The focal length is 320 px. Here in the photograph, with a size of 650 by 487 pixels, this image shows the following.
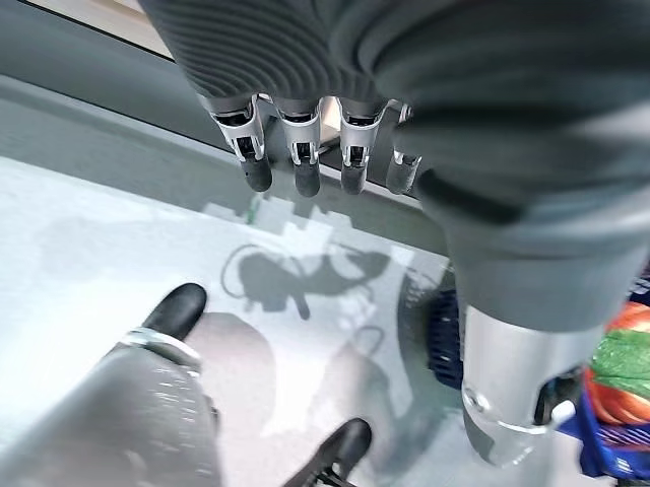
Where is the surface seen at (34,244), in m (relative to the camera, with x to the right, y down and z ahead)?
(-0.462, -0.031, 0.501)

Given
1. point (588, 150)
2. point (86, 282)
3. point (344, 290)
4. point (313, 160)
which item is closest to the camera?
point (588, 150)

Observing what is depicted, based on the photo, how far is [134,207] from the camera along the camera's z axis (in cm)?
55.5

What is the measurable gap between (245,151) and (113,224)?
50.0 cm

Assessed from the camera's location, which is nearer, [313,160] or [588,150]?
[588,150]

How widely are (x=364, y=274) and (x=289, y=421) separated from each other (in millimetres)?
320

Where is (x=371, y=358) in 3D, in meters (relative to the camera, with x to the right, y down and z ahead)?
(0.086, 0.199, 0.664)

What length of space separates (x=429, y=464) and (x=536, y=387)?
28.80 inches

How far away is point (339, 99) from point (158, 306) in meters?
0.50

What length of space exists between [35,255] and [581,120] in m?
0.67

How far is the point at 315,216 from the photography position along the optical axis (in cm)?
66.6

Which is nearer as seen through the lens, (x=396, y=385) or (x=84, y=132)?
(x=84, y=132)

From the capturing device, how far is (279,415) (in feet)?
1.94

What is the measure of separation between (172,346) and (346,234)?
0.47 meters

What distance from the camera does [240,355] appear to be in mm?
581

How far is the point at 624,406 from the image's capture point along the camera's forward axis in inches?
17.24

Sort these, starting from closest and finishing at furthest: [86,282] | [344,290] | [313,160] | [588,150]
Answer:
[588,150], [313,160], [86,282], [344,290]

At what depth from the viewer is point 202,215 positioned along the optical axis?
0.59 meters

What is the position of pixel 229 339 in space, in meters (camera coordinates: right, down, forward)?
(-0.182, 0.138, 0.579)

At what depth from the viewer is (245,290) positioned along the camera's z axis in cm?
59.9

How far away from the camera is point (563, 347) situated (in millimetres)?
65

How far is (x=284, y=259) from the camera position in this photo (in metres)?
0.63
